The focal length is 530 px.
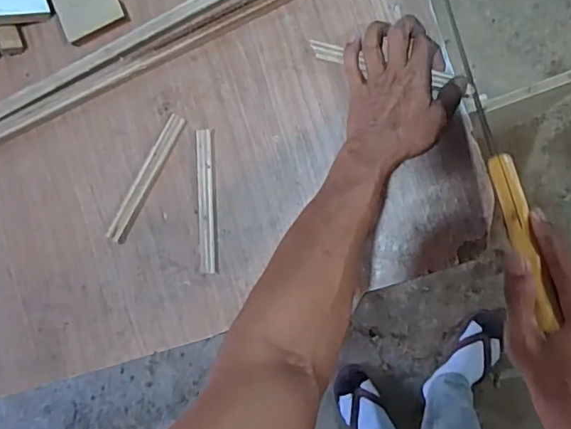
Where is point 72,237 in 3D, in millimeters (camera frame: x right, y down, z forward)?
(-239, 26, 624)

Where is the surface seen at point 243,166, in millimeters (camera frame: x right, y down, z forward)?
(-44, -52, 582)

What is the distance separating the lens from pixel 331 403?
1.285 metres

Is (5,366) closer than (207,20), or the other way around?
(207,20)

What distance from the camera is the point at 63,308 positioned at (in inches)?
24.73

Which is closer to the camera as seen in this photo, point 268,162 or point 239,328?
point 239,328

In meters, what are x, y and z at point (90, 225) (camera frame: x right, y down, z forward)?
(-0.217, 0.012, 0.617)

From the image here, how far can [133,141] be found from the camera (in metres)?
0.608

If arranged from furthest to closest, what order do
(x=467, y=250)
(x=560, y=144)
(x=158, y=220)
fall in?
(x=560, y=144) > (x=158, y=220) > (x=467, y=250)

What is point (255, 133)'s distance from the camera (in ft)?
1.902

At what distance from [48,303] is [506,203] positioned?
1.658 ft

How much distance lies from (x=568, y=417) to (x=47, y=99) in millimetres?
604

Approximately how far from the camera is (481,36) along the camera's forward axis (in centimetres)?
122.5

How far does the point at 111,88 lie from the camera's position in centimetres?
61.2

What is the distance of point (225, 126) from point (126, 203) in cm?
13.8

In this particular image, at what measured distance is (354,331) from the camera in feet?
4.216

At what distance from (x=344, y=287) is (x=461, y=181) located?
218 millimetres

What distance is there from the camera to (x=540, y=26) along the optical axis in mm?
1183

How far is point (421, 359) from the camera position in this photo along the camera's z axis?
1248mm

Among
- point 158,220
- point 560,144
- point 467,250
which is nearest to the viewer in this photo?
point 467,250

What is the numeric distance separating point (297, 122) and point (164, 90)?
0.154m

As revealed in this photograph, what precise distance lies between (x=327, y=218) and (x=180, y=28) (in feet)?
1.010
